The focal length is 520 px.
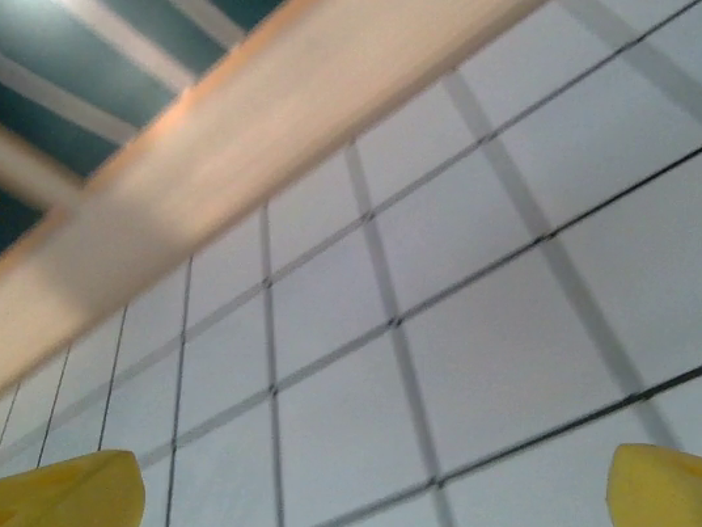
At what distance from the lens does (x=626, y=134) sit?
0.285 meters

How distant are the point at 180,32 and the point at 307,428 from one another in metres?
0.306

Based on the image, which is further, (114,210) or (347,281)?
(114,210)

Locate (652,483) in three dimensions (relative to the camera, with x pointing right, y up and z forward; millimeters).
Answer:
(47, -34, 77)

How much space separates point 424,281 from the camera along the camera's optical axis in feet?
1.043

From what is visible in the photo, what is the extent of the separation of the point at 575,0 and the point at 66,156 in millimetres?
427

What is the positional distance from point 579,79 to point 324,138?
0.223 metres

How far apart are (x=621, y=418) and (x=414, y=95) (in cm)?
30.8

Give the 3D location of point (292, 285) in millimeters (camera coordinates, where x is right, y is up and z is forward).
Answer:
(-44, -17, 396)

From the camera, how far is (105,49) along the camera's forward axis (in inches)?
15.71

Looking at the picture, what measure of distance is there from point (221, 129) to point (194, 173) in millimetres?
54

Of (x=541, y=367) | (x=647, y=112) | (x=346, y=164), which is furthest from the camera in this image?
(x=346, y=164)

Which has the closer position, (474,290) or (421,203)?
(474,290)

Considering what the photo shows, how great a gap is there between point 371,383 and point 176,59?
29.5cm

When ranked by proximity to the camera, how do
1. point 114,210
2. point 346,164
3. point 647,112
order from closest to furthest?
point 647,112, point 346,164, point 114,210

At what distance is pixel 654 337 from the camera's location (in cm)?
22.0

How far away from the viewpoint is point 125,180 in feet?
1.565

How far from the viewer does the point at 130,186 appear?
48.2 centimetres

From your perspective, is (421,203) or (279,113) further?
(279,113)

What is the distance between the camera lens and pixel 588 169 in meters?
0.288

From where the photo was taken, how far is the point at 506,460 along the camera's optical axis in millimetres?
231

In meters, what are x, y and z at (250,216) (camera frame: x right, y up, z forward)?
(-0.094, 0.043, 0.490)

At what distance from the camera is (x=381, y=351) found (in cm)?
30.9
